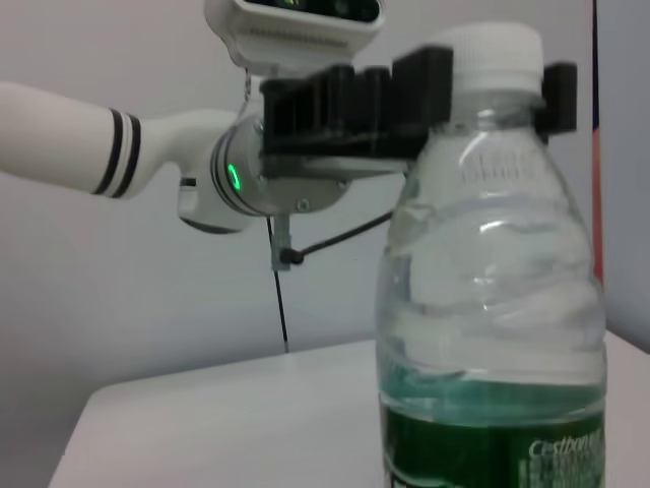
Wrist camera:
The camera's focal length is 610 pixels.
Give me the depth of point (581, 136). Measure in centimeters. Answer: Looks like 76.2 centimeters.
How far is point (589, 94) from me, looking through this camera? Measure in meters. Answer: Approximately 0.751 meters.
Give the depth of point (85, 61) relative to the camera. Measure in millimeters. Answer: The camera is 642 millimeters from point (85, 61).
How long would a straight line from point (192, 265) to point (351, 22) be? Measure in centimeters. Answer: Close to 49.8 centimeters.
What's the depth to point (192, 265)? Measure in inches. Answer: It's roughly 28.2 inches from the lens.
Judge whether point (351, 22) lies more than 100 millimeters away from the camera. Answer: Yep
